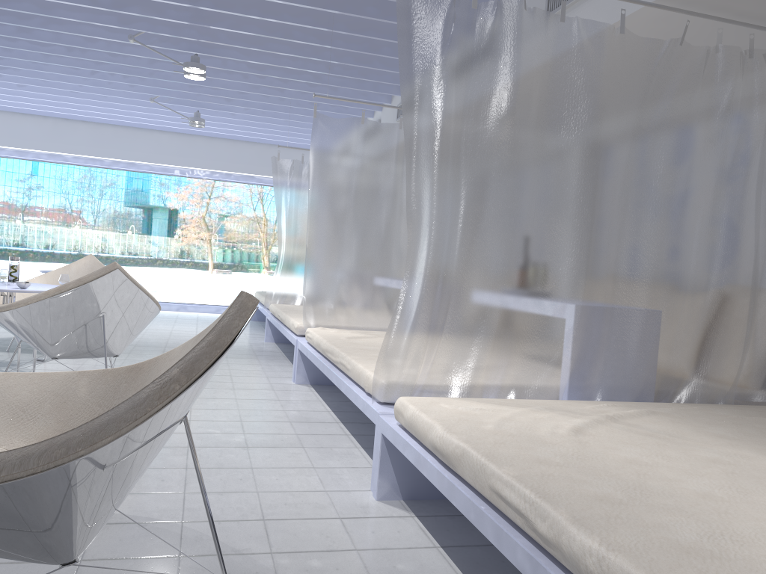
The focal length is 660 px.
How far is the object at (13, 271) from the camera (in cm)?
429.9
